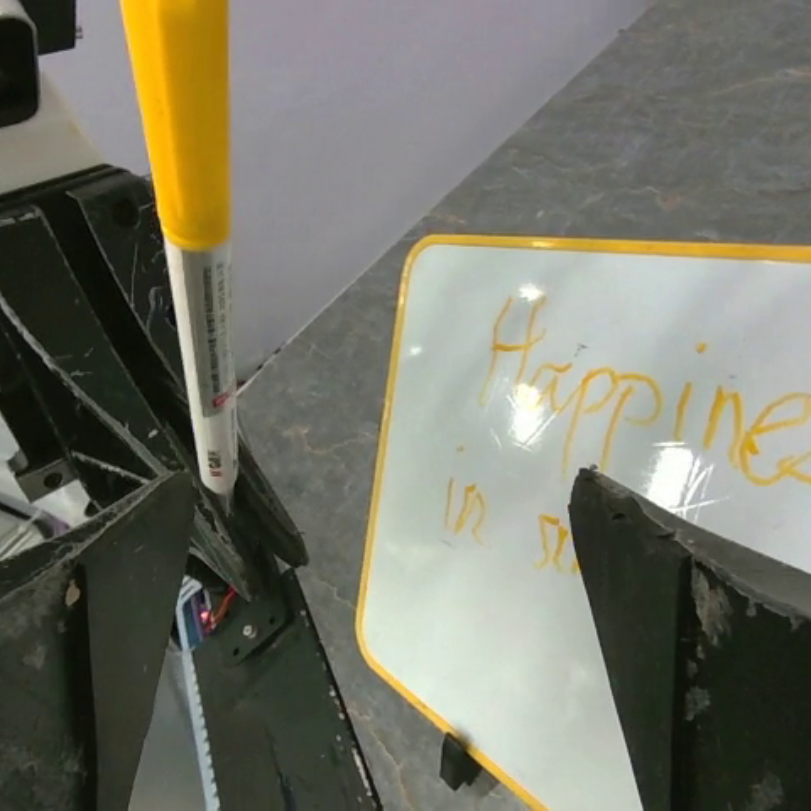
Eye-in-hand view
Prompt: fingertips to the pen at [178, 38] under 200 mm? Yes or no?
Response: yes

